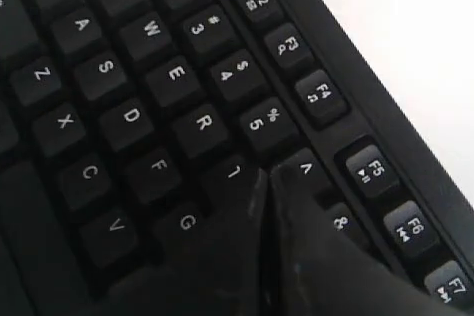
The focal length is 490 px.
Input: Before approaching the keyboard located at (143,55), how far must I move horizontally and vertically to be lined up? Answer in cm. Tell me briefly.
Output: That's 3.9 cm to the left and 2.8 cm up.
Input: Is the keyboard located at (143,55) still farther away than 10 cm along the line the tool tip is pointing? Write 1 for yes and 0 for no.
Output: 0
